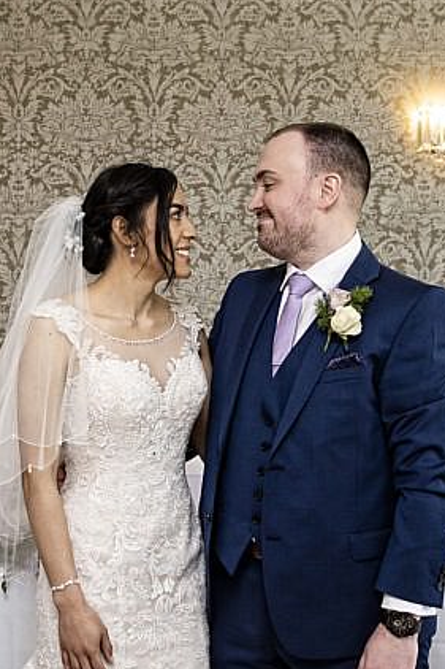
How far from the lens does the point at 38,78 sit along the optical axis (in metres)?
6.24

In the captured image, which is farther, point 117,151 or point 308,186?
point 117,151

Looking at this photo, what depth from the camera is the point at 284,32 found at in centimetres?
630

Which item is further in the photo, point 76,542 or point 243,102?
point 243,102

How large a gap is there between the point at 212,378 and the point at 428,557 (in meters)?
0.59

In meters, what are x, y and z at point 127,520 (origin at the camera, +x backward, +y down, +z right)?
(-2.74, 0.35, -0.18)

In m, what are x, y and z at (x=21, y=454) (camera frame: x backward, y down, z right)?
(-2.75, 0.23, -0.38)

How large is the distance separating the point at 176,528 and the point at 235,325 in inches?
16.4

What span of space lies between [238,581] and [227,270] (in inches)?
141

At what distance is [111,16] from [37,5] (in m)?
0.32

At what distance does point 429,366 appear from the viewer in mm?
2646

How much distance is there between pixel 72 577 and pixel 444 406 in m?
0.75

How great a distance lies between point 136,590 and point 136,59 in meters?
3.90

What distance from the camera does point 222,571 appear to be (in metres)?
2.84

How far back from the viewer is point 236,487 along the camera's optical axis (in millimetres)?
2748

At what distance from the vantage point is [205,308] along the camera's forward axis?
20.7ft

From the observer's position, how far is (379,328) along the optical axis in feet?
8.79

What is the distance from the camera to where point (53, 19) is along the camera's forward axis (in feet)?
20.4

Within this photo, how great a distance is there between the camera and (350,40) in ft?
20.8

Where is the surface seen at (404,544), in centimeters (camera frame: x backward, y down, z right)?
(-258, 37, 32)

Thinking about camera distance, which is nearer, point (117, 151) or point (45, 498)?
point (45, 498)
